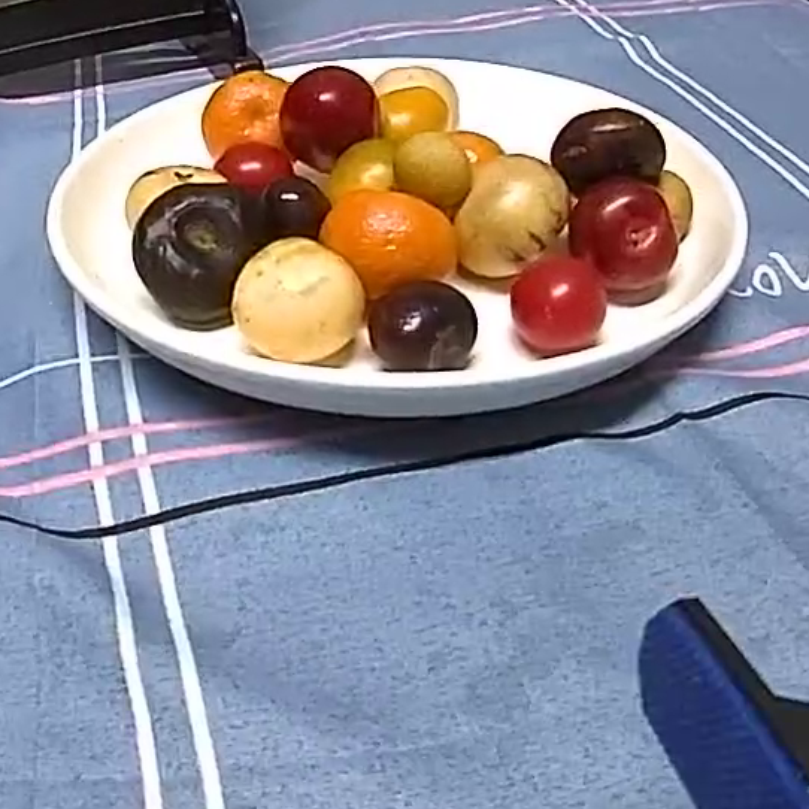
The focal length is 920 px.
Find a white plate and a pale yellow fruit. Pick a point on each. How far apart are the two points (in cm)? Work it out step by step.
White plate: pixel (521, 108), depth ≈ 40.1 cm
Pale yellow fruit: pixel (297, 296), depth ≈ 26.0 cm
Offset across the image ≈ 14.3 cm
Depth offset = 40.1 - 26.0 = 14.1 cm
Distance = sqrt(offset across the image^2 + depth offset^2) = sqrt(14.3^2 + 14.1^2) = 20.1 cm
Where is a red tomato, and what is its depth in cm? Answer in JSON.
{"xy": [554, 303], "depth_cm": 26.1}
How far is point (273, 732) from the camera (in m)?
0.189
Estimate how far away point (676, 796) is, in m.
0.162
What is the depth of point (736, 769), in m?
0.080
